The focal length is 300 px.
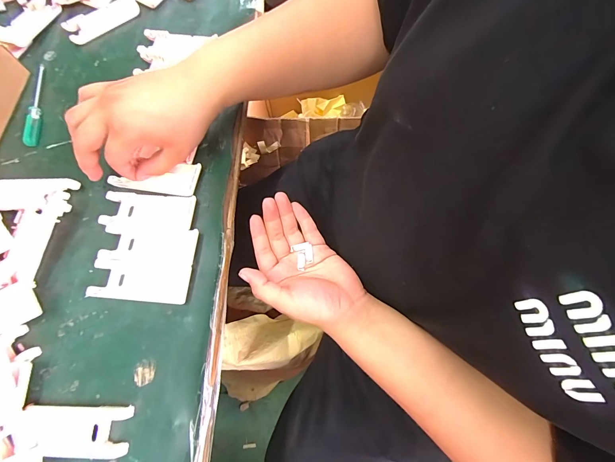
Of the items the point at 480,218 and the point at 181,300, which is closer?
the point at 480,218

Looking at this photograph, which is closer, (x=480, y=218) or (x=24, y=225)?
(x=480, y=218)

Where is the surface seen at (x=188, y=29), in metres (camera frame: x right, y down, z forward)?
(-0.169, -0.286, 0.427)

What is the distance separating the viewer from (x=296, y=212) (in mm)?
358

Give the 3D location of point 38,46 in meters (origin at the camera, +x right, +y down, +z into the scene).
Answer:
(-0.384, -0.264, 0.430)

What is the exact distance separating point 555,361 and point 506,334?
1.11 inches

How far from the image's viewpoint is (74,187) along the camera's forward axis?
1.147 ft

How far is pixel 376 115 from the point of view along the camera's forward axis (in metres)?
0.274

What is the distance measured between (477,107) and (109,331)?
37.7 centimetres

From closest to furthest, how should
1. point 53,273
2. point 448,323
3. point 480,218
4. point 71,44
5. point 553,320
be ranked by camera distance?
point 553,320 → point 480,218 → point 448,323 → point 53,273 → point 71,44

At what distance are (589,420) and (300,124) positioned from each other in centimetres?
58.7

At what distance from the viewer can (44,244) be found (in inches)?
12.42

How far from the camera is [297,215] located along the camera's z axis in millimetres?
358

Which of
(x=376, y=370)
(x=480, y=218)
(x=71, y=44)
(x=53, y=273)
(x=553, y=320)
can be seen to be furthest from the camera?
(x=71, y=44)

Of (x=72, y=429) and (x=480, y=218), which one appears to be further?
(x=72, y=429)

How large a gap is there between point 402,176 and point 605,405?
7.63 inches

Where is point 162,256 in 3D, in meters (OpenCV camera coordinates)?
(-0.157, 0.027, 0.325)

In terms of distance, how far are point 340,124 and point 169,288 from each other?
1.550 ft

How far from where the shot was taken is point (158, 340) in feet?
0.984

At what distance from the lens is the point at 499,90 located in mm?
180

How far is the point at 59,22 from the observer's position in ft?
1.434

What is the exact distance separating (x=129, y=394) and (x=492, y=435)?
13.24 inches

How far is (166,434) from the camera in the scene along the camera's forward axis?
0.274 m
